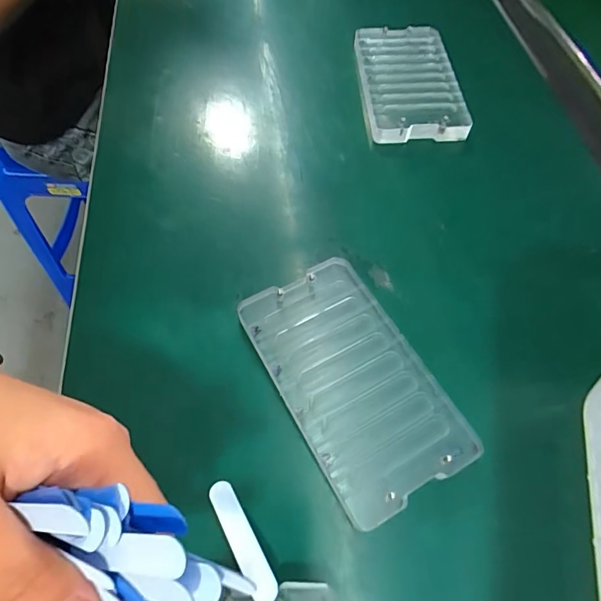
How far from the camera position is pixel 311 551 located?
0.578ft

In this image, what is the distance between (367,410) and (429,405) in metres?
0.03

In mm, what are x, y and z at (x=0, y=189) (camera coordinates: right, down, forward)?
(-540, -199, 744)

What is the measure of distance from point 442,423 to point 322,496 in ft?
0.21

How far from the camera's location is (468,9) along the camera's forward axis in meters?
0.44

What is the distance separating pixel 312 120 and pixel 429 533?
0.911 ft

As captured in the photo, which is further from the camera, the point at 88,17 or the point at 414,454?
the point at 88,17

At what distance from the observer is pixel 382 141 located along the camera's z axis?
295 mm

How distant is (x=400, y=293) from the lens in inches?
9.39

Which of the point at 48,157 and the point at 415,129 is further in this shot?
the point at 48,157

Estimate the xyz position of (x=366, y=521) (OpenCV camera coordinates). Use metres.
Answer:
(0.028, 0.094, 0.177)

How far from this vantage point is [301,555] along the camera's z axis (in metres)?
0.17

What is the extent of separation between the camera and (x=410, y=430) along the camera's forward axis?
189mm

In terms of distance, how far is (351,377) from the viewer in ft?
0.66

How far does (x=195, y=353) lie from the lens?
220 mm

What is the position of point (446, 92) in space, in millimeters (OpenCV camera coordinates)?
(109, -156, 309)

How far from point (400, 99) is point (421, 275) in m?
0.15

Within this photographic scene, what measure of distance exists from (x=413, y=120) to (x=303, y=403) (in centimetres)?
21.2

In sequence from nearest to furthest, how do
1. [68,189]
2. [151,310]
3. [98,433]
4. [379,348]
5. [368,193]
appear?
[98,433] → [379,348] → [151,310] → [368,193] → [68,189]

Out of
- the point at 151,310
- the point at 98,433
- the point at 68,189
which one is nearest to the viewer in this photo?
the point at 98,433

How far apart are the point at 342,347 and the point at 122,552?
0.13 meters

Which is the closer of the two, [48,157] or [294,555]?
[294,555]

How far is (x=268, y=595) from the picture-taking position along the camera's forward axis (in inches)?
6.23
